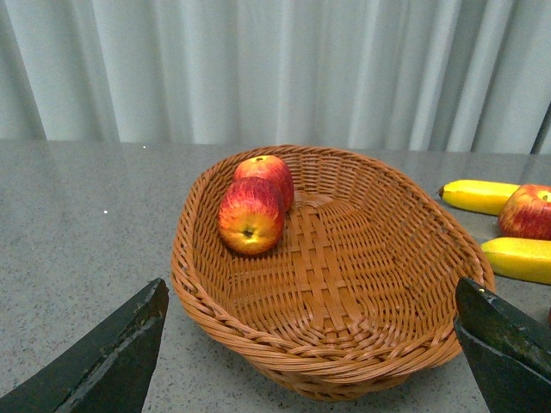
Prompt: Tell me how wide the red-and-yellow apple at (251,214) is. (Unit: millimeters) Format: JSON
Response: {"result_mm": 61}

Prompt: Tell me the distance from the camera to the apple basket at (341,311). (Unit: millimeters) Format: JSON
Response: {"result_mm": 280}

